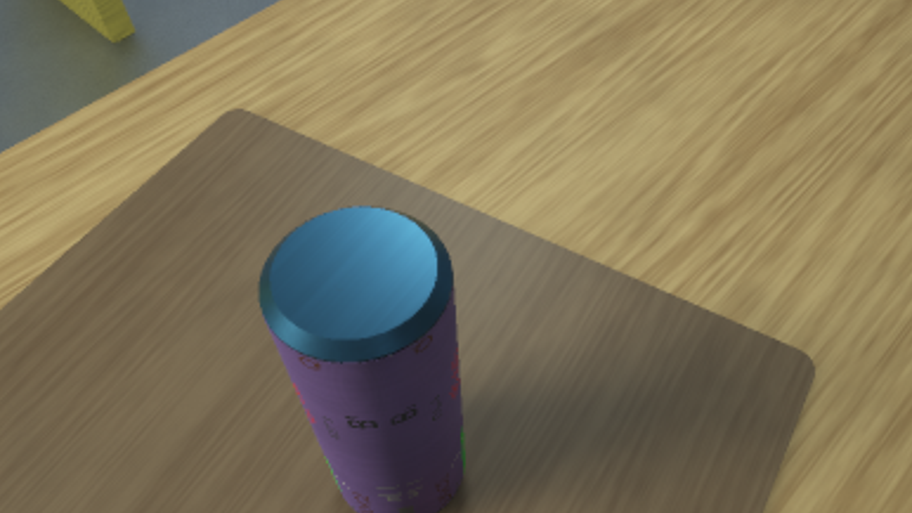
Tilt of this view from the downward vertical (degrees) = 39 degrees
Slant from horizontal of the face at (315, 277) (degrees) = 0 degrees
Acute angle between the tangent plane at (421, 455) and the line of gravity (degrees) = 0 degrees
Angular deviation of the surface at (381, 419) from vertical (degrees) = 0 degrees
